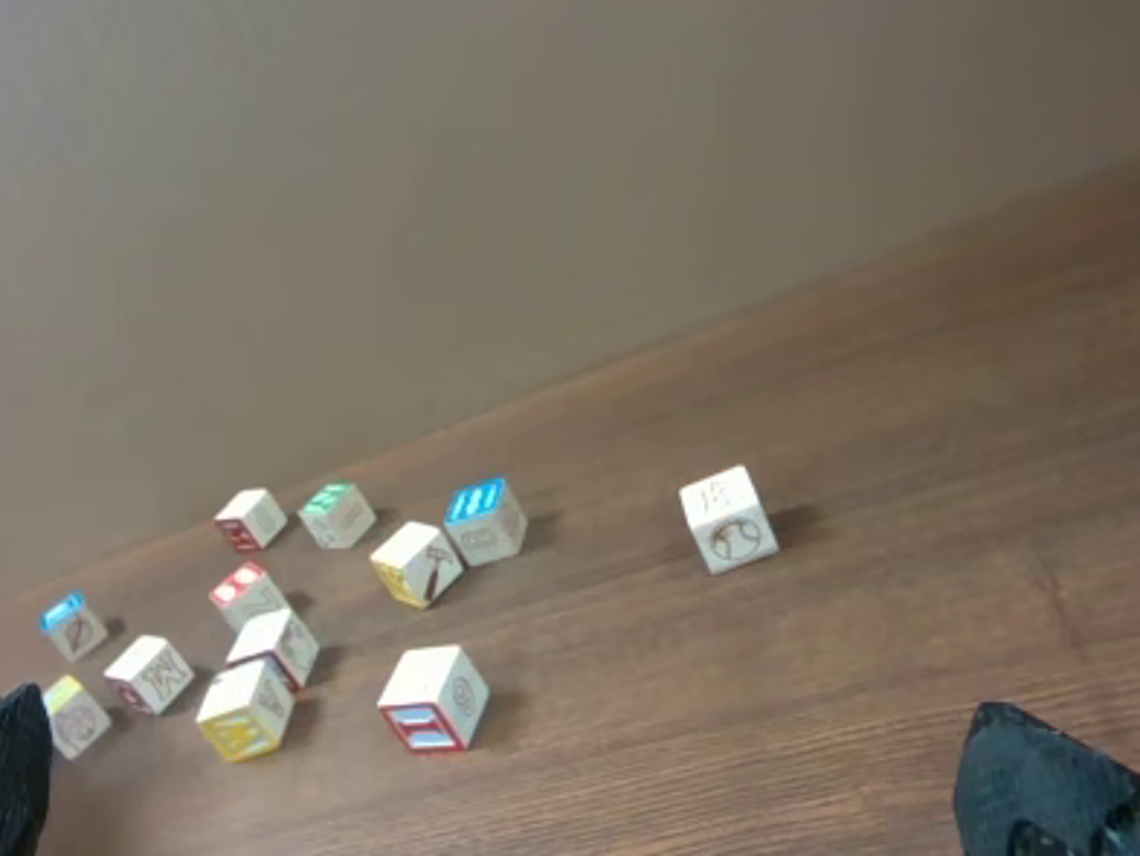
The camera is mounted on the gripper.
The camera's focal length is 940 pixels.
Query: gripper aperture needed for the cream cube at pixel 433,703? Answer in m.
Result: Approximately 0.038 m.
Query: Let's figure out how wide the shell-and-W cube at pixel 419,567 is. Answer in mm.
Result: 38 mm, roughly.
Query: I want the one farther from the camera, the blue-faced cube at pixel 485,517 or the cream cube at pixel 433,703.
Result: The blue-faced cube is the more distant one.
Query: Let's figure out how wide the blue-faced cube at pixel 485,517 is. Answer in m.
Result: Probably around 0.035 m.
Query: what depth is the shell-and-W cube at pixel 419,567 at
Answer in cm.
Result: Close to 47.4 cm.
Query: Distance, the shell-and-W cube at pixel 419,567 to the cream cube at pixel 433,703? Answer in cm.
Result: 11.5 cm or so.
